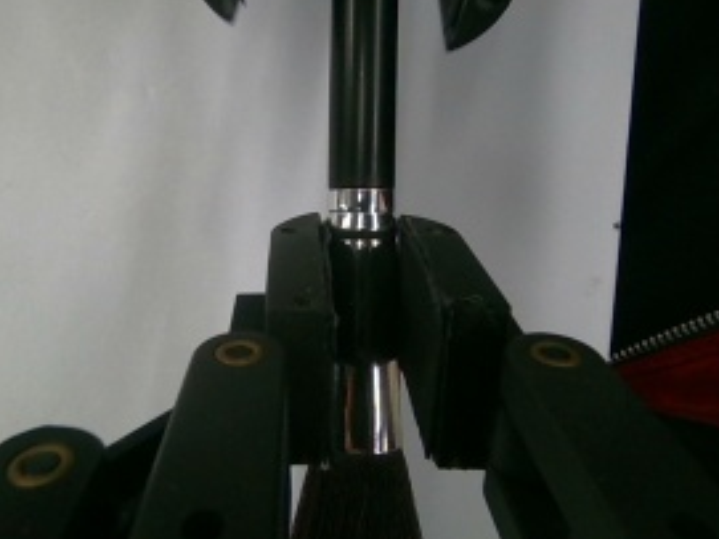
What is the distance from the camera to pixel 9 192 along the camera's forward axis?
152 millimetres

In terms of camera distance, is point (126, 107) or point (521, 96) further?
point (521, 96)

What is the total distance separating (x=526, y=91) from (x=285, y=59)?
7.7 centimetres

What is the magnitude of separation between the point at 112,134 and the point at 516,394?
0.446 feet

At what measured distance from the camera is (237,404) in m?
0.063

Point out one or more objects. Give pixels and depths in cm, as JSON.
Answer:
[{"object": "brush", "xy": [364, 102], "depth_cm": 8.3}]

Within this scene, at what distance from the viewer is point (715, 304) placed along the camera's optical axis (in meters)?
0.190

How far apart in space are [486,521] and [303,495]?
0.108 meters

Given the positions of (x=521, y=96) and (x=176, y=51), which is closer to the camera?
(x=176, y=51)

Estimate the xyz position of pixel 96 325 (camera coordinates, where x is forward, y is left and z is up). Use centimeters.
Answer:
(15.5, 7.4, -1.6)

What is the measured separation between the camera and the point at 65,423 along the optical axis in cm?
15.1

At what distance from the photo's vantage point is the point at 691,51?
0.655 feet

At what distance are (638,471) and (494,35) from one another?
16.0 cm

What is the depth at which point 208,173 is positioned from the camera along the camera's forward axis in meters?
0.164

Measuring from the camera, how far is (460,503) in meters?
0.176

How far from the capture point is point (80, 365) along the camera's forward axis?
153 mm

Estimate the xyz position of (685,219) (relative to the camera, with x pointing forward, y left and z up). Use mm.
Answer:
(197, -105, 16)

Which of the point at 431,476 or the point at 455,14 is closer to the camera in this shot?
the point at 455,14
